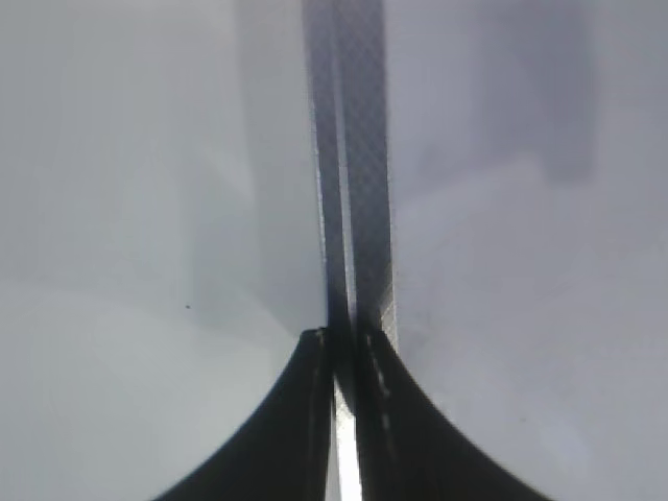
Report the depth value at pixel column 571, row 255. Measure in centimeters. -> 11.5 cm from the camera.
Report the depth value at pixel column 385, row 64. Measure in centimeters. -> 10.9 cm from the camera.
Report the depth value at pixel column 348, row 382. Measure in centimeters. -> 12.5 cm from the camera.
Report the depth value at pixel column 334, row 337. Measure in centimeters. -> 12.2 cm from the camera.
Report the depth value at pixel column 140, row 177. Measure in centimeters. -> 11.3 cm from the camera.
